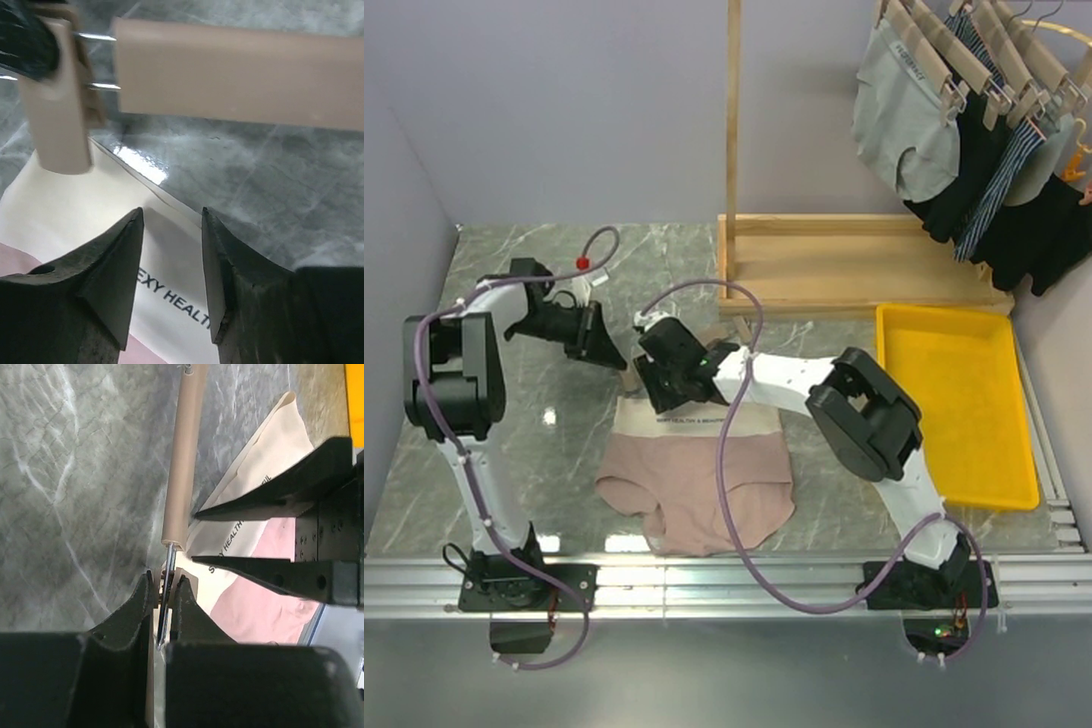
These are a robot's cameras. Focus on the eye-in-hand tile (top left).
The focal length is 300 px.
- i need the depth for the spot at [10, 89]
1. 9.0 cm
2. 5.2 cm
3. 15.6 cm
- 3
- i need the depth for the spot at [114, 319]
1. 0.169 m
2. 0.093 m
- 2
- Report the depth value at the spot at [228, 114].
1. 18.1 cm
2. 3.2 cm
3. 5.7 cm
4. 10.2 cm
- 4
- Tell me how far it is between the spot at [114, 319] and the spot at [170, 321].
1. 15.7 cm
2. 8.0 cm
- 2
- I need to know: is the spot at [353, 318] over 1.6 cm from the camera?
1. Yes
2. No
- 1
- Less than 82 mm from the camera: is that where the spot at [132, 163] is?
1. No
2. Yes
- 1
